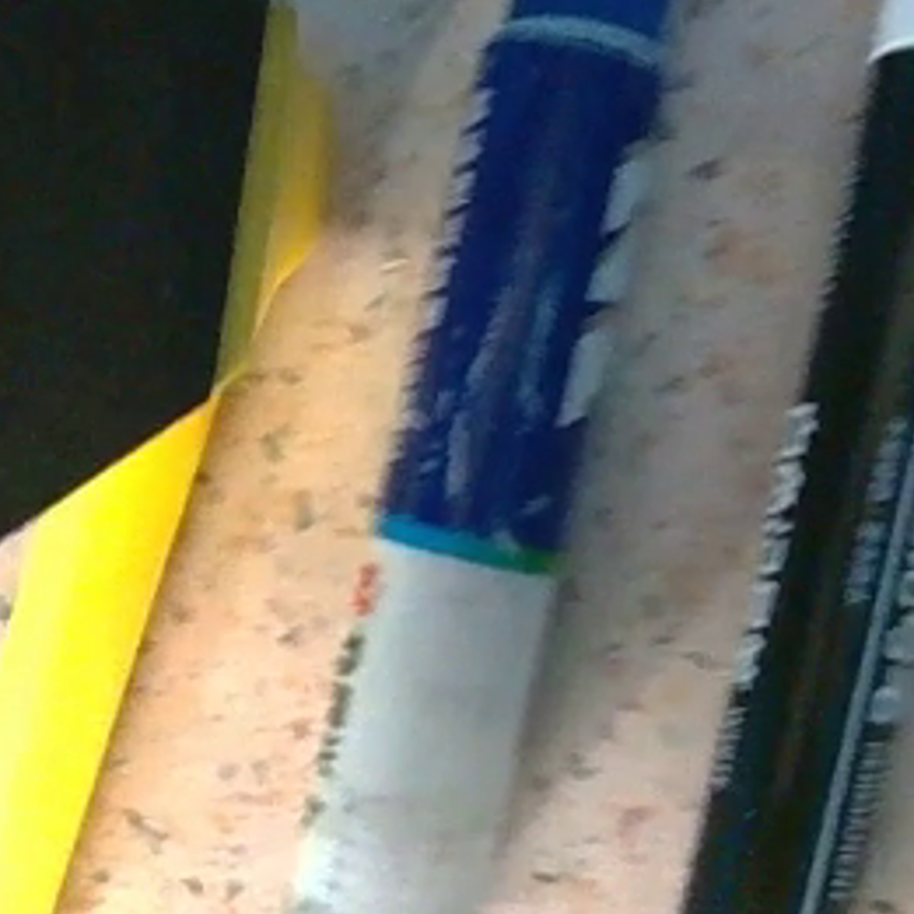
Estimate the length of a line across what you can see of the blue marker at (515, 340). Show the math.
Actual size ≈ 1.7 cm
Endpoints: (427, 321), (605, 360)
Apparent size = √((605 - 427)² + (360 - 321)²) = 182 px
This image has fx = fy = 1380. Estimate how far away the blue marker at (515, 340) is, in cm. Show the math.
Depth = focal length · actual size / apparent size = 1380 · 1.7 / 182 = 12.9 cm
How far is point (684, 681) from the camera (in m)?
0.139
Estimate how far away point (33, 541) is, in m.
0.177
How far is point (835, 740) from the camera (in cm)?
12.1
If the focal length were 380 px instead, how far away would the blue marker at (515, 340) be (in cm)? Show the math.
Depth = focal length · actual size / apparent size = 380 · 1.7 / 182 = 3.5 cm
